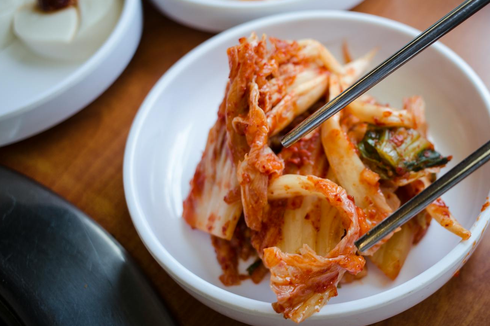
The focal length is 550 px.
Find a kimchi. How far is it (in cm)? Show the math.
Location: (308, 174)
Edges: (276, 38), (334, 296)
Span in pixels = sqrt((334 - 276)**2 + (296 - 38)**2) = 264 px
Real span ~ 7.8 cm
Depth = focal length * real span / span in pixels = 550 * 7.8 / 264 = 16.2 cm
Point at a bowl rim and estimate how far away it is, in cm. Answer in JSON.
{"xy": [262, 305], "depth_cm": 14.0}
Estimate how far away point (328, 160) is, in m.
0.17
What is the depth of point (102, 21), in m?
0.23
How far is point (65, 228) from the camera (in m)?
0.18
